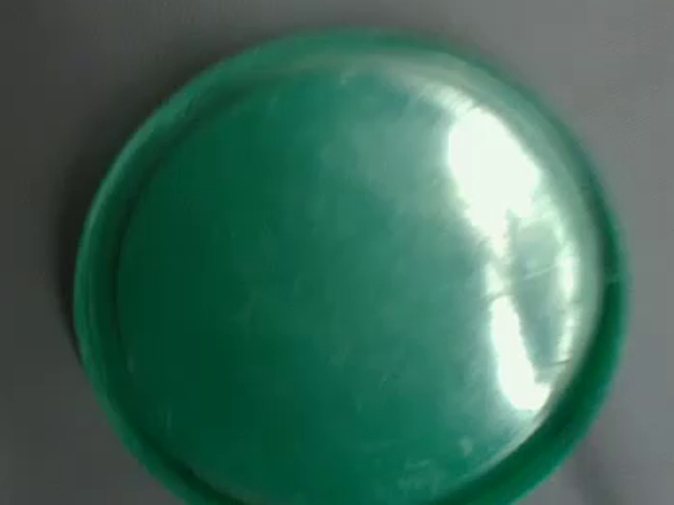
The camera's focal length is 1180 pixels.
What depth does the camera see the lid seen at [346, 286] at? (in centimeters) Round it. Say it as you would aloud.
Nineteen centimetres.
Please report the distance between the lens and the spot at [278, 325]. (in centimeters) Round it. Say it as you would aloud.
Nineteen centimetres.
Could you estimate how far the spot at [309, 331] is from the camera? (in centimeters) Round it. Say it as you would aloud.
Nineteen centimetres.
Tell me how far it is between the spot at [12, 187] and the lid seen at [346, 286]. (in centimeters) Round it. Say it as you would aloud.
Six centimetres.
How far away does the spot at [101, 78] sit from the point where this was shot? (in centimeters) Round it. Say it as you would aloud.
Nineteen centimetres.
